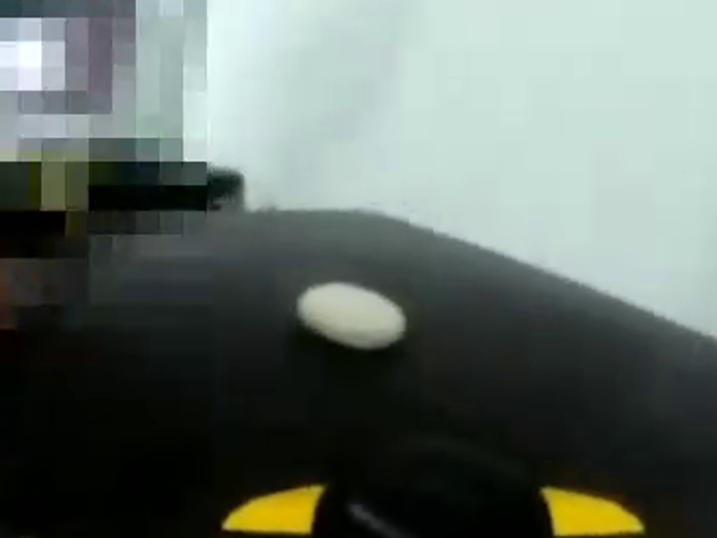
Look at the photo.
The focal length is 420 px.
Input: depth of the bench near 688,418
A rough figure will do. Answer in a sentence.
Output: The distance from the camera to the bench near 688,418 is 17 cm.
Input: In this picture, how far from the camera is the charging case near 349,316? A rough figure will do. Answer in a sentence.
Output: The z-distance from the camera to the charging case near 349,316 is 23 cm.
Input: Does the spot at 195,515 fall at a range of less than 8 cm from the camera? Write 1 for yes and 0 for no.
Output: 0
Input: Given the spot at 603,75 and the spot at 454,113, return the one closer to the camera. Answer in a sentence.
Output: Out of the spot at 603,75 and the spot at 454,113, closest to the camera is the spot at 603,75.
Input: Report the depth value at the spot at 129,339. A rough figure will do. Answer in a sentence.
Output: The depth of the spot at 129,339 is 21 cm.
Input: Let me know the depth of the spot at 680,14. A rough figure will do. Answer in a sentence.
Output: Looking through the camera, the spot at 680,14 is about 28 cm away.
Input: what is distance of the spot at 219,450 to the camera
A rough figure will do. Answer in a sentence.
Output: From the viewpoint of this photo, the spot at 219,450 is 14 cm away.
Input: Depth to the spot at 194,416, please. A rough figure will do. Answer in a sentence.
Output: In camera coordinates, the spot at 194,416 has a depth of 16 cm.
